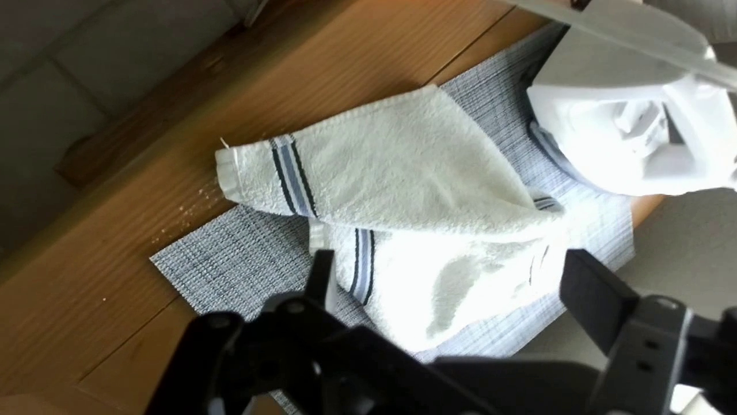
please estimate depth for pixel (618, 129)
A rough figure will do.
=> Approximately 0.37 meters.
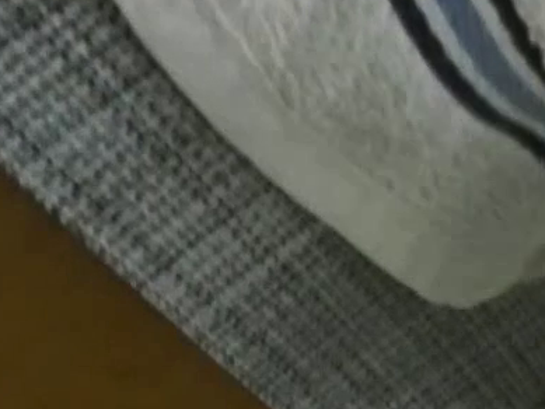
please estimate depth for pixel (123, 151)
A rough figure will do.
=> Approximately 0.18 meters.
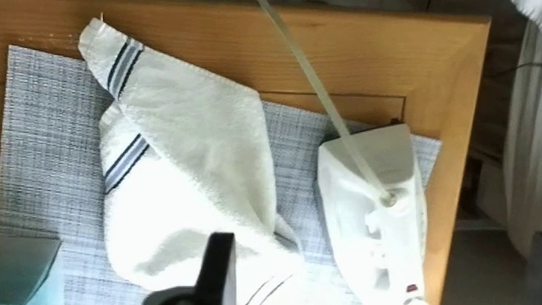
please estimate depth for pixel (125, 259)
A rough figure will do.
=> Approximately 0.58 meters.
